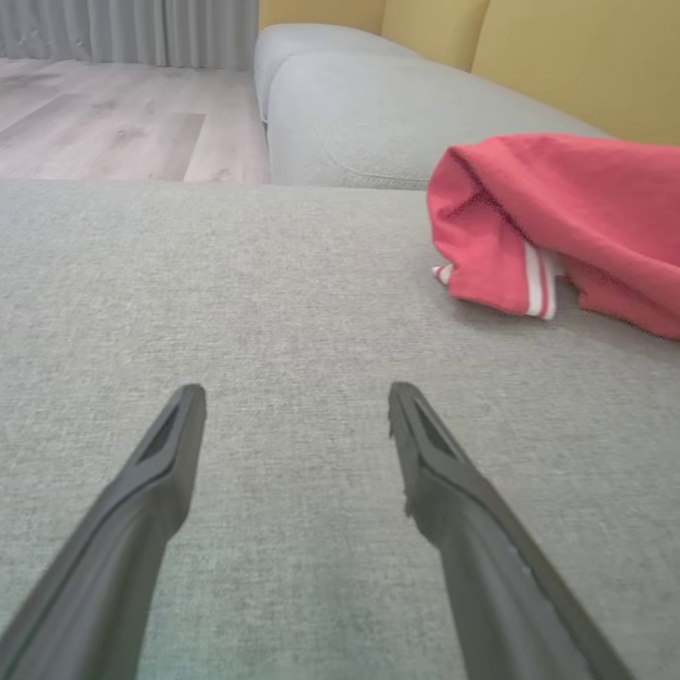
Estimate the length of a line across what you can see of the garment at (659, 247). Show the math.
Actual size ≈ 8.6 cm
Edges: (646, 328), (677, 147)
Size in the image = √((677 − 646)² + (328 − 147)²) = 184 px
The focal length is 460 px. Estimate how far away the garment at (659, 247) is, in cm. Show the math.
Depth = focal length × actual size / size in the image = 460 × 8.6 / 184 = 21.5 cm
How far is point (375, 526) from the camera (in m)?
0.138
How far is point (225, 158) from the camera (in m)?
1.595
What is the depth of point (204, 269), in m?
0.236
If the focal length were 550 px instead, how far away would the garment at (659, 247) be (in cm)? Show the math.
Depth = focal length × actual size / size in the image = 550 × 8.6 / 184 = 25.7 cm
